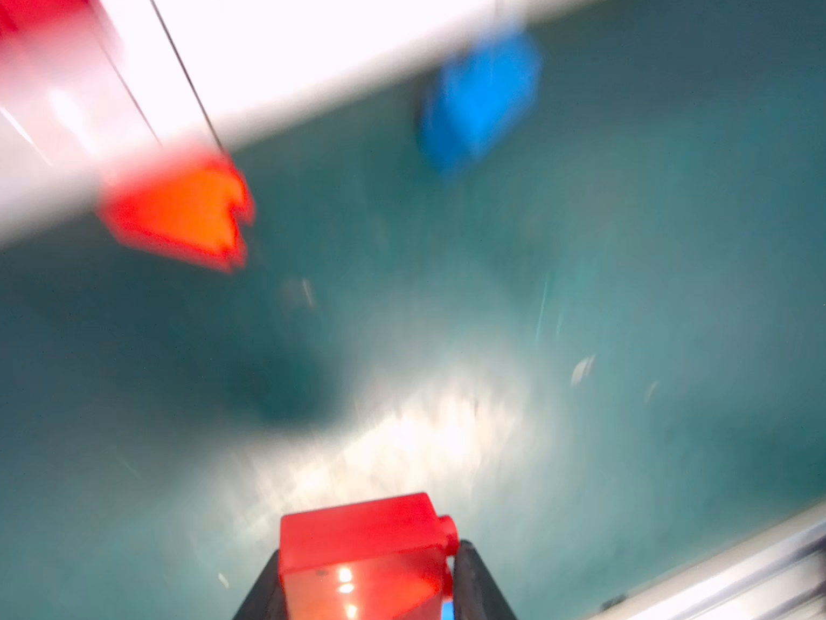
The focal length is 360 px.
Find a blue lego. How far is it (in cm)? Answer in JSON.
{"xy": [480, 98], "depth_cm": 12.9}
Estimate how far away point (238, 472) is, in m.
0.161
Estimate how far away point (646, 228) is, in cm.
18.0
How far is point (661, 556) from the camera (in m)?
0.205
